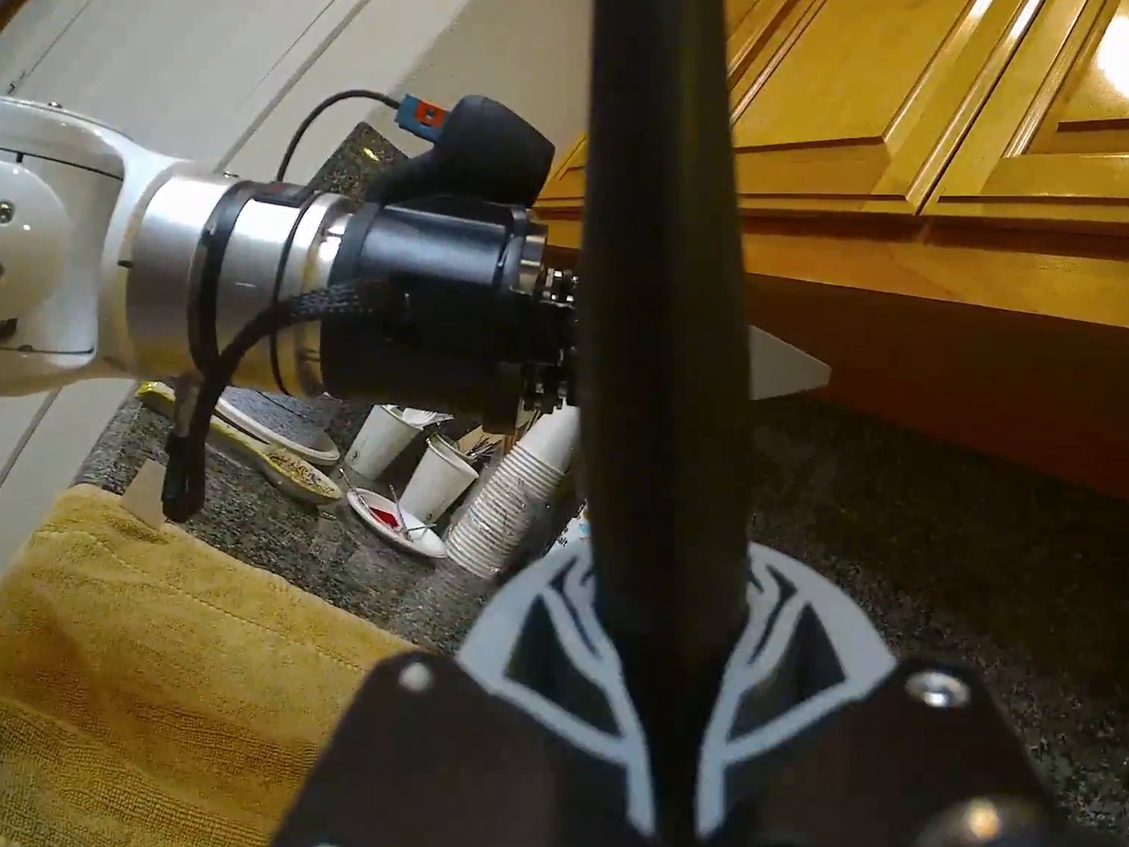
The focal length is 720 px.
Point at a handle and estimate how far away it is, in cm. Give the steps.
Location: (657, 120)
Edges: (579, 266), (743, 260)
Apparent size = √((743 - 579)² + (266 - 260)²) = 164 px
True size ≈ 1.9 cm
Distance from the camera = focal length · true size / apparent size = 720 · 1.9 / 164 = 8.3 cm
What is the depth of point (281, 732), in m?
0.38
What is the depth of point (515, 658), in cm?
8.4
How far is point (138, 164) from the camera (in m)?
0.22
